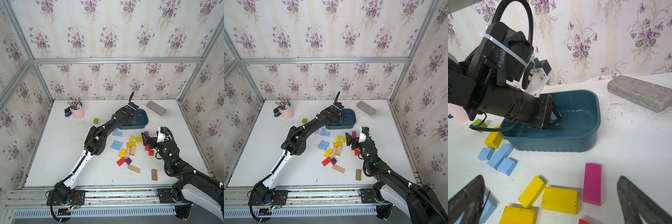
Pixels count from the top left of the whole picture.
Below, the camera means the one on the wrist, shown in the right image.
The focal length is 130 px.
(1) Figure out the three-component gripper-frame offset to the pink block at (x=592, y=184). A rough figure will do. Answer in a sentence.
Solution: Head 0.07 meters right, 0.12 meters down and 0.08 meters forward.
